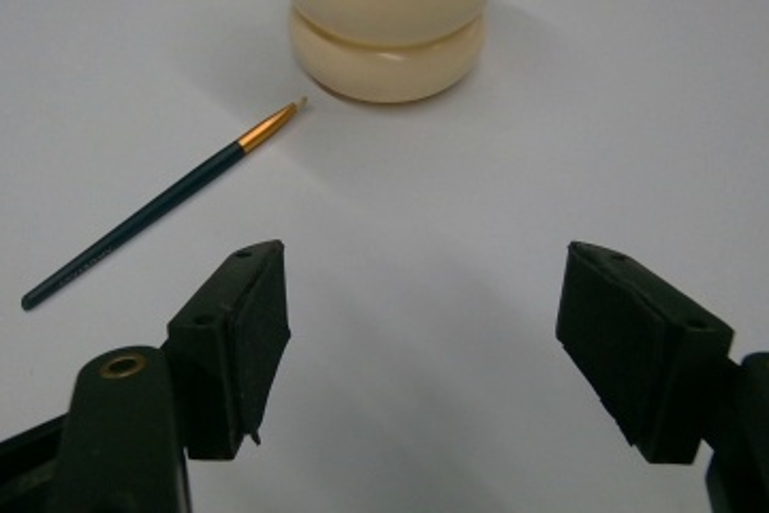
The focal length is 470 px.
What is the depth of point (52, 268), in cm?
19.1
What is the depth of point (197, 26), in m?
0.271
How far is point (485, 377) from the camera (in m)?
0.171
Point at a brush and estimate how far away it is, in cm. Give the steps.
Pixel: (161, 210)
Edge pixels: (21, 305), (304, 102)
Apparent size = √((304 − 21)² + (305 − 102)²) = 348 px
Actual size ≈ 15.0 cm
Depth = focal length × actual size ÷ apparent size = 470 × 15.0 ÷ 348 = 20.3 cm
